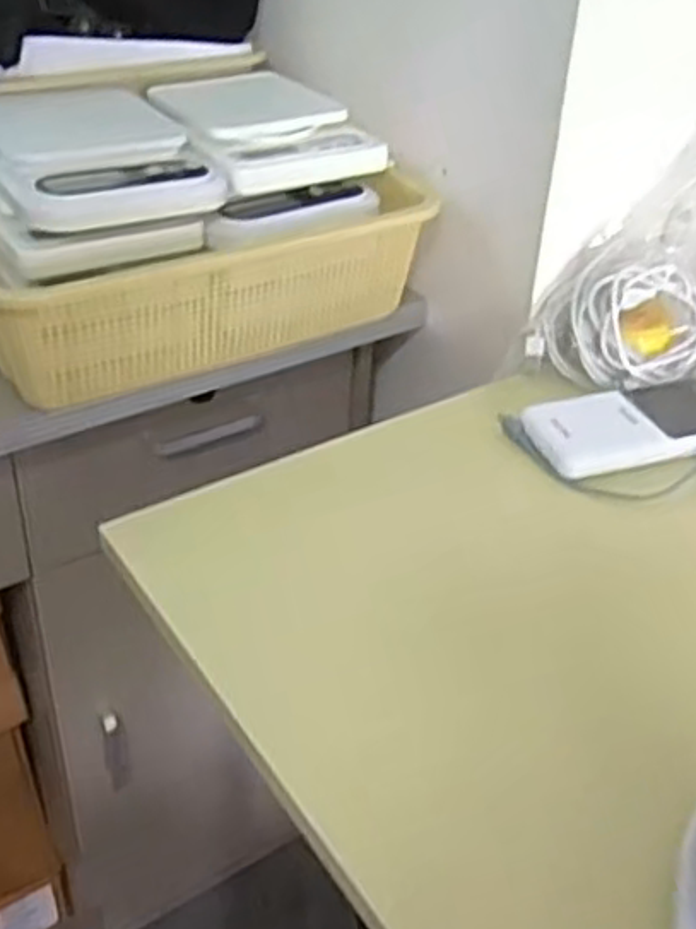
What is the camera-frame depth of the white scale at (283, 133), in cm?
77.7
